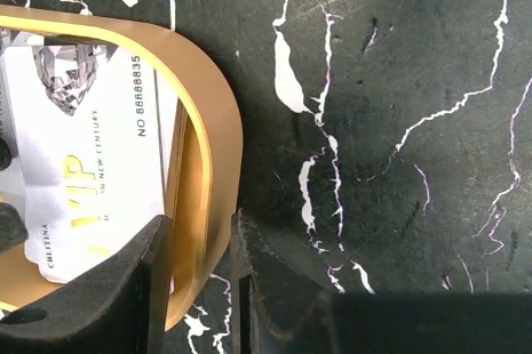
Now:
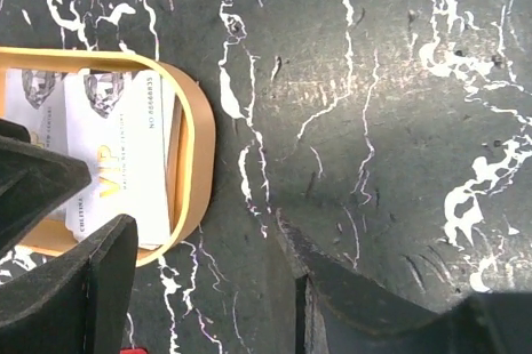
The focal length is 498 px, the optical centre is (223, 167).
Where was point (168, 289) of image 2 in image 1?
[193, 330]
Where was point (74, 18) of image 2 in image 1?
out of view
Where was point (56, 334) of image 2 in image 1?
on the gripper
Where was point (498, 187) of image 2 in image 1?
out of view
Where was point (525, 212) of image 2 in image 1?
out of view
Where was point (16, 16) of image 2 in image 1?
out of view
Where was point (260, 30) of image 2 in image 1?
out of view
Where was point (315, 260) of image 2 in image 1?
on the gripper
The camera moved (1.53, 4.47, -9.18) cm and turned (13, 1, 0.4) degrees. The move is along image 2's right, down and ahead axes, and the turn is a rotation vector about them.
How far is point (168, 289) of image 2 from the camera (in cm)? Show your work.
Match in image 1: (193, 330)
Lens distortion: small
Corrected for the turn = (193, 330) rotated by (-13, -1, -0.4) degrees = (182, 468)
Disparity in y = 468 - 289 = 179 px
Pixels from centre = 468 - 167 = 301 px
Depth = (focal length * move down - pixels from centre * move ahead) / disparity = (498 * 4.47 - 301 * (-9.18)) / 179 = (2226.06 - (-2763.18)) / 179 = 4989.24 / 179 = 27.9 cm
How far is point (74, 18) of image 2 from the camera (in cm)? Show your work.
Match in image 1: out of view, so can't triangulate
Depth ~ 28.0 cm
